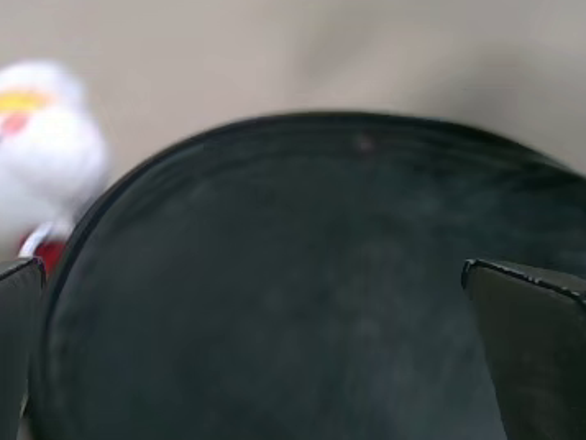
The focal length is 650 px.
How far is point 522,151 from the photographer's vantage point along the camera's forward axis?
0.238 metres

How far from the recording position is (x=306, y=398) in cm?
17.3

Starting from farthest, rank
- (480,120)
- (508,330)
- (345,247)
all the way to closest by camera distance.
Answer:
(480,120) > (345,247) > (508,330)

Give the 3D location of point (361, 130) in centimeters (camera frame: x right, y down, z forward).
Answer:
(2.4, -3.3, 24.3)

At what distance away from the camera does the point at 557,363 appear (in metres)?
0.083

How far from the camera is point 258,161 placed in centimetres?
22.9

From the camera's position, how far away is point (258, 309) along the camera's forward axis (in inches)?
7.49

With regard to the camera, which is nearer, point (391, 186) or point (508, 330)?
point (508, 330)

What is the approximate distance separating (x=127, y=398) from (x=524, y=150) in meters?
0.161

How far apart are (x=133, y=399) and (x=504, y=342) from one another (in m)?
0.103

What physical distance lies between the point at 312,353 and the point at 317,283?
0.080 ft

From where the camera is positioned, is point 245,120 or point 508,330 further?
point 245,120

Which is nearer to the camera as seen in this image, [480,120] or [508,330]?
[508,330]

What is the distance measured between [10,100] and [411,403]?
0.151 meters

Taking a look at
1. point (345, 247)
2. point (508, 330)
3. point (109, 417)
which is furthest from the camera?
point (345, 247)

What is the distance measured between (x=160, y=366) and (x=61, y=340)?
28mm

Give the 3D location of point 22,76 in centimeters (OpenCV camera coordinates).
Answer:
(-9.2, -4.9, 21.2)

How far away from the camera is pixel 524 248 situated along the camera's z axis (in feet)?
0.705

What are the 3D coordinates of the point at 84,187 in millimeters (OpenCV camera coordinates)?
(-67, -10, 203)

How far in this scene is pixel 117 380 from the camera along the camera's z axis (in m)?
0.167

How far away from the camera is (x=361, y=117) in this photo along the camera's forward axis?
247 millimetres

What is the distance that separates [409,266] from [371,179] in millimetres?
37

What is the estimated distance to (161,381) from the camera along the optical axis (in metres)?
0.170
